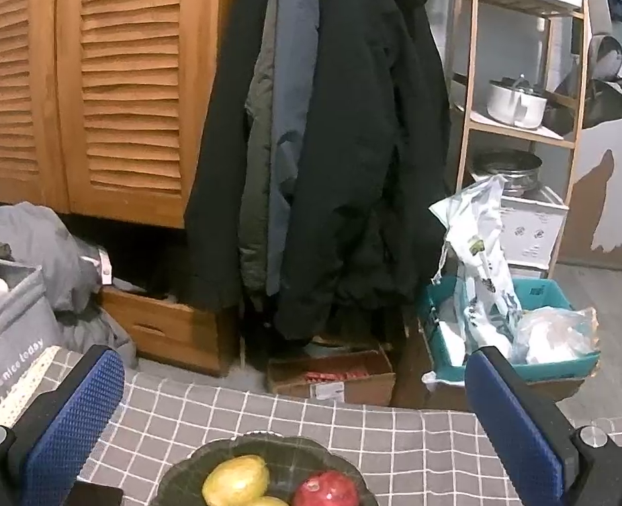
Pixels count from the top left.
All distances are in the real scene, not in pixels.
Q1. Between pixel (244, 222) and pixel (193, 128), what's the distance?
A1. 20.8cm.

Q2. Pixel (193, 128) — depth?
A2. 73.0cm.

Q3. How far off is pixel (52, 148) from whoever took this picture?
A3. 78.8cm.

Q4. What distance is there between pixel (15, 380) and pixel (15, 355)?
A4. 3.7cm.

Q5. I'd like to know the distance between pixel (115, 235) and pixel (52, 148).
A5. 32.9cm.

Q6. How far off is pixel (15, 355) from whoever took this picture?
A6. 48.6cm.

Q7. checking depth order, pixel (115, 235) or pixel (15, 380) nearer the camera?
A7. Pixel (15, 380).

